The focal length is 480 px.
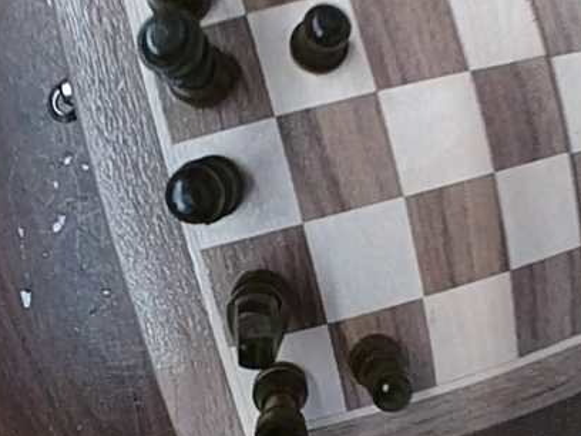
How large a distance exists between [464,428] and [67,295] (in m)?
0.146

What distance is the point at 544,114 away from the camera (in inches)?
5.28

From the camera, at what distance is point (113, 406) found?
0.543 feet

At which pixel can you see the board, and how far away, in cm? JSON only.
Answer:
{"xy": [137, 254], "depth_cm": 13.4}

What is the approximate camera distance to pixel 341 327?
139 millimetres

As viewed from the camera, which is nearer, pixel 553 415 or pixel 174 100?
pixel 174 100

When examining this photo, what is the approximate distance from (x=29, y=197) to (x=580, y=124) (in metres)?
0.188

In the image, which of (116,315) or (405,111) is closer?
(405,111)

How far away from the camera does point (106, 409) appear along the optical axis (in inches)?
6.52

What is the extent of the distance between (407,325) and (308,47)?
0.084m

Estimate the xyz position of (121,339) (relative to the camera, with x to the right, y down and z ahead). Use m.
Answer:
(-0.060, 0.044, 0.162)

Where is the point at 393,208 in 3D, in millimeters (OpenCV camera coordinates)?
(29, -3, 136)

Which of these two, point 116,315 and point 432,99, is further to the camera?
point 116,315

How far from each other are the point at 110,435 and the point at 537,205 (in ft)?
0.570

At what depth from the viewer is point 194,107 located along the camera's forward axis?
5.08 inches

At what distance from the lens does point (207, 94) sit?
12.1cm

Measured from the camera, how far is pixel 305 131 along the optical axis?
13.2 centimetres

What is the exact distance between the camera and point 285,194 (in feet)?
0.439
